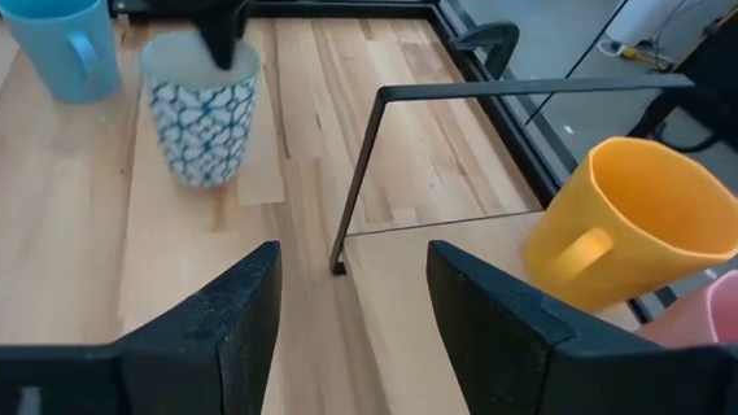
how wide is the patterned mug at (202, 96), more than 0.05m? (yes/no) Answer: Yes.
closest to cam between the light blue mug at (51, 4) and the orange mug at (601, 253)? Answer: The orange mug.
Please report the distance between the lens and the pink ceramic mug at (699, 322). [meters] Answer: 0.196m.
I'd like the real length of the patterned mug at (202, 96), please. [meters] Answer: 0.116m.
